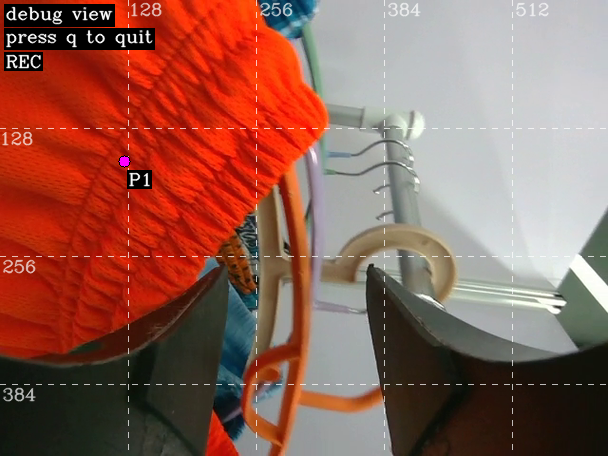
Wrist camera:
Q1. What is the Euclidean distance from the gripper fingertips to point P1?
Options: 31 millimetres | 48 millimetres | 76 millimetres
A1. 76 millimetres

